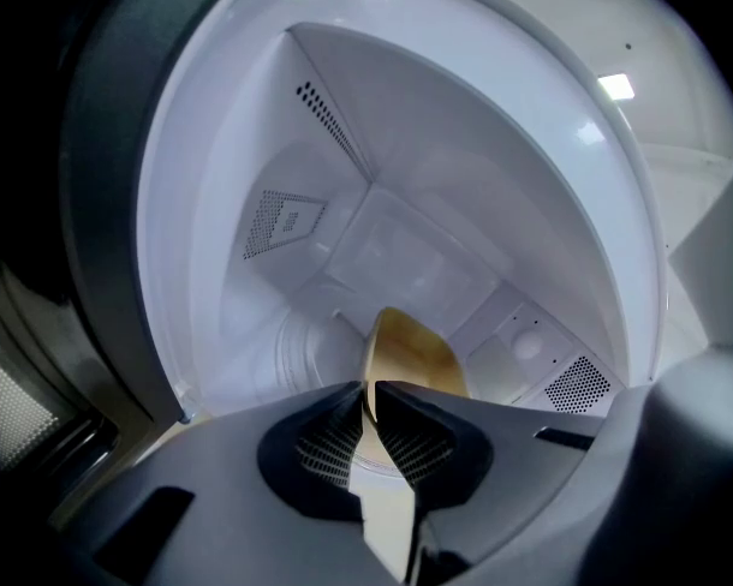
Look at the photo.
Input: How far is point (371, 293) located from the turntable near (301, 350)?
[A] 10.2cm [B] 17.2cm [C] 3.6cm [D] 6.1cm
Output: B
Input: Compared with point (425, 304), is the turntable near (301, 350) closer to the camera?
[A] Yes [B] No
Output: A
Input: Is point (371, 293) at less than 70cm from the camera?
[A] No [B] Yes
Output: B
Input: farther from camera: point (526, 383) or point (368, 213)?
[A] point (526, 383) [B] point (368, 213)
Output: B
